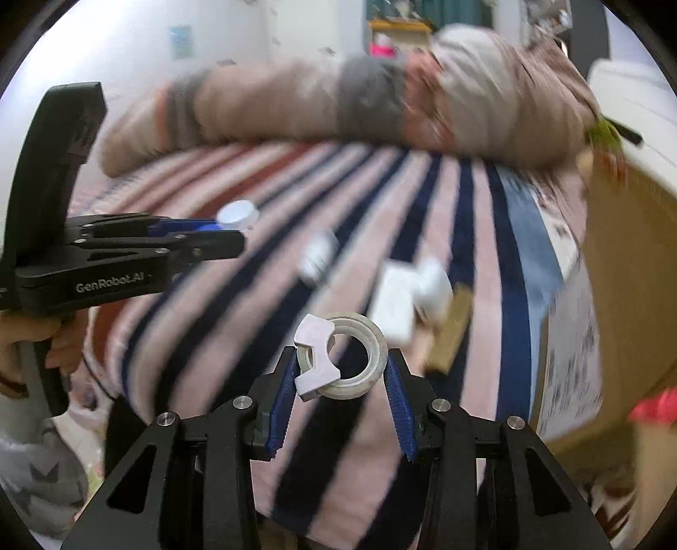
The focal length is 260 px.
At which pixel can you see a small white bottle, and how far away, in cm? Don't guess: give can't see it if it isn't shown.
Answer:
[317, 256], 24.6 centimetres
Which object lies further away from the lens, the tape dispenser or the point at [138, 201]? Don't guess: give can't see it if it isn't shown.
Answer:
The point at [138, 201].
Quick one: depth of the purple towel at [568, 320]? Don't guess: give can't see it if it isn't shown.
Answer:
can't see it
